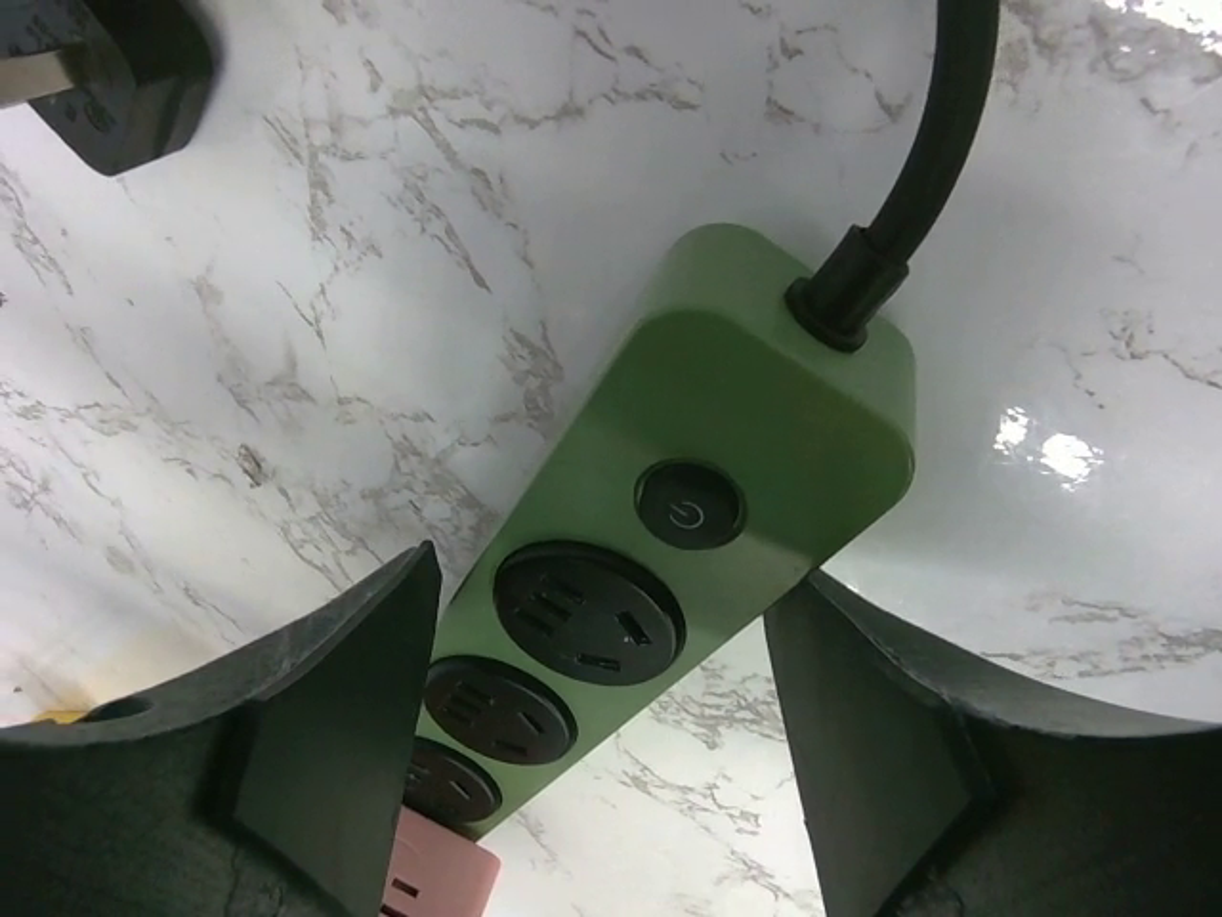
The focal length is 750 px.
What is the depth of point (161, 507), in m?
0.230
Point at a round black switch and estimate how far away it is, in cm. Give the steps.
Position in the image: (690, 505)
Edges: (636, 505), (743, 505)
Size in the image = 743 - 636 = 107 px
True size ≈ 1.6 cm
Distance from the camera = focal length × true size / size in the image = 750 × 1.6 / 107 = 11.2 cm
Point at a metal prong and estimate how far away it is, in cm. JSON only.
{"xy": [31, 77], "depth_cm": 12.0}
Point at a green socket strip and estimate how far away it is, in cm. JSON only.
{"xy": [718, 386], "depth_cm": 9.9}
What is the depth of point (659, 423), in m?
0.106
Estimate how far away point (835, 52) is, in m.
0.106
